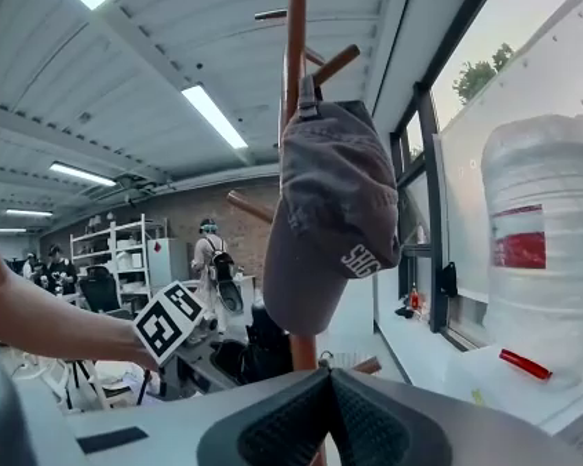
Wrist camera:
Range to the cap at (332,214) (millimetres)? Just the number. 169
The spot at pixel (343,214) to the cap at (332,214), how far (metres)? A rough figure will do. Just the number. 0.01
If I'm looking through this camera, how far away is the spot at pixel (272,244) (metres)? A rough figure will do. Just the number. 0.19
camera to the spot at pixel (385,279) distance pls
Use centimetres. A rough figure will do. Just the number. 241
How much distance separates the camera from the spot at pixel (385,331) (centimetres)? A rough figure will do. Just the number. 203
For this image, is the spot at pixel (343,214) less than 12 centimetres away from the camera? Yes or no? No
